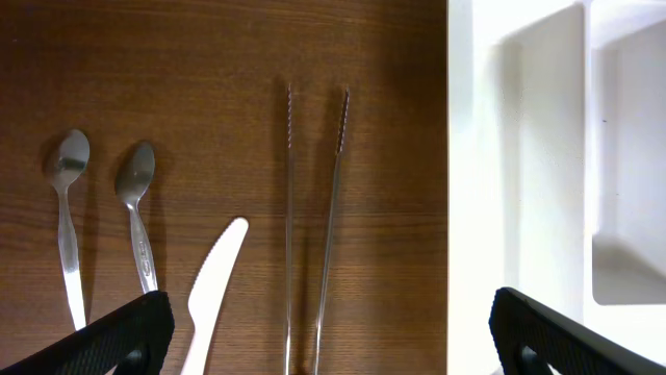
[request] How far from the tips of my gripper is the thin shiny metal utensil at (x=346, y=105)?
[1] 0.18 metres
[2] 0.43 metres
[3] 0.28 metres
[4] 0.12 metres
[reply] 1
[request] How much more forward travel do the fingers need to be level with the metal spoon at (x=132, y=178)?
[1] 0.23 metres
[2] 0.37 metres
[3] 0.14 metres
[4] 0.09 metres
[reply] 3
[request] How far are the fingers' ends from the white knife?
[1] 0.17 metres
[2] 0.29 metres
[reply] 1
[request] Operator check: the metal spoon at (x=132, y=178) left or right of TCP?
[1] right
[2] left
[reply] 2
